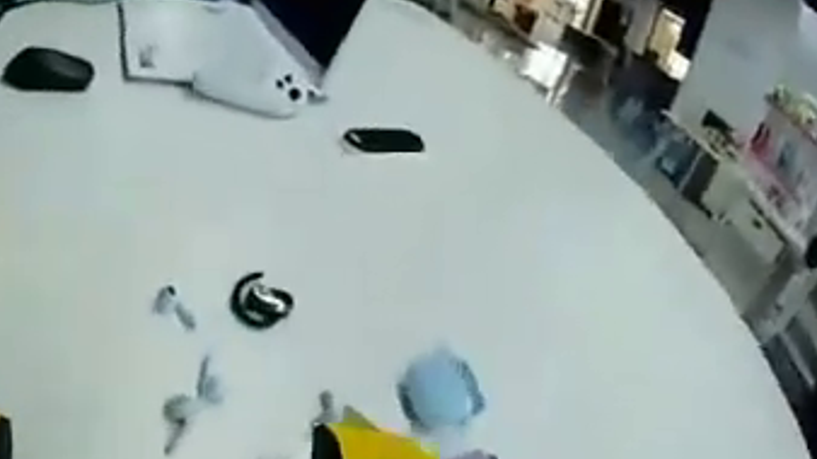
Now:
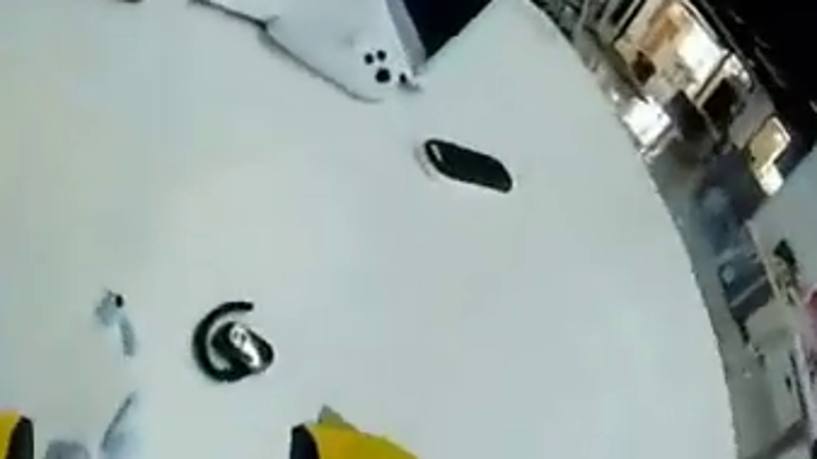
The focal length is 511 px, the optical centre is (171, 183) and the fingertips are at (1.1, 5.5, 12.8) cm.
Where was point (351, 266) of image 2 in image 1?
[324, 232]
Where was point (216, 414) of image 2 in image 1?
[268, 352]
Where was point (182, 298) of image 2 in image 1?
[213, 279]
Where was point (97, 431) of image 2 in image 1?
[191, 384]
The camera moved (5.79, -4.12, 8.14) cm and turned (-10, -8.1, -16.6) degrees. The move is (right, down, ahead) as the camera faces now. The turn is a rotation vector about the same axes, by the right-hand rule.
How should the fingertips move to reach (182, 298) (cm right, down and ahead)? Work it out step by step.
Same point in image 1: (213, 279)
Lens distortion: small
Corrected for the turn = (213, 279) rotated by (10, 8.1, 16.6) degrees = (268, 209)
Disparity in y = 209 - 298 = -89 px
Pixels from centre = 209 - 183 = 26 px
Depth = (focal length * move down - pixels from centre * move ahead) / disparity = (511 * (-4.12) - 26 * 8.14) / (-89) = (-2105.32 - 211.64) / (-89) = -2316.96 / (-89) = 26.0 cm
Right of the camera = (x - centre x) * depth / focal length = (182 - 171) * 26.0 / 511 = 0.6 cm
Down from the camera = (y - centre y) * depth / focal length = (298 - 183) * 26.0 / 511 = 5.9 cm
From the fingertips = (right, down, depth) - fingertips = (0.6, 5.9, 26.0) - (1.1, 5.5, 12.8) = (-0.5, 0.4, 13.2) cm
If I closed now, would that point be between the fingertips? no
